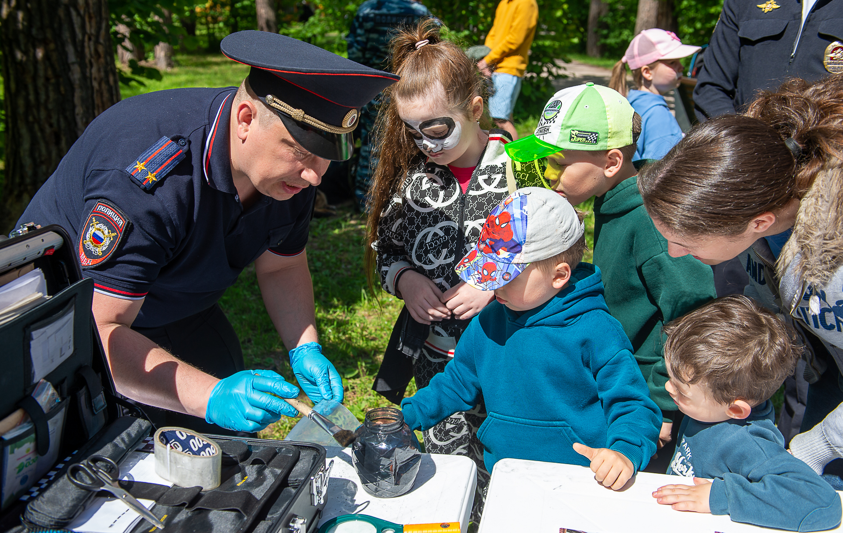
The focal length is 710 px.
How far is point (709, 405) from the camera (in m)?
1.15
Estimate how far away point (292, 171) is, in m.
1.20
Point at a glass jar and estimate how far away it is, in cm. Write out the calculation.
Position in the image: (386, 454)
Endpoints: (382, 407), (390, 497)
Apparent size = √((390 - 382)² + (497 - 407)²) = 90 px
Actual size ≈ 12.8 cm
Distance from the camera = focal length × actual size / apparent size = 710 × 12.8 / 90 = 101.0 cm
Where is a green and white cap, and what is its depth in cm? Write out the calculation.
Position in the image: (578, 124)
Endpoints: (506, 149), (631, 106)
Apparent size = √((631 - 506)² + (149 - 106)²) = 132 px
Actual size ≈ 25.3 cm
Distance from the camera = focal length × actual size / apparent size = 710 × 25.3 / 132 = 136.1 cm
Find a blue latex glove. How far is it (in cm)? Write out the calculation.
Position in the image: (250, 401)
Endpoints: (205, 411), (297, 390)
Apparent size = √((297 - 205)² + (411 - 390)²) = 94 px
Actual size ≈ 14.8 cm
Distance from the camera = focal length × actual size / apparent size = 710 × 14.8 / 94 = 111.8 cm
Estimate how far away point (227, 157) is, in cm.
124.5
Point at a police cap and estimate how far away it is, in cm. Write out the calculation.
Position in the image: (308, 88)
Endpoints: (228, 35), (357, 121)
Apparent size = √((357 - 228)² + (121 - 35)²) = 155 px
Actual size ≈ 25.3 cm
Distance from the camera = focal length × actual size / apparent size = 710 × 25.3 / 155 = 115.9 cm
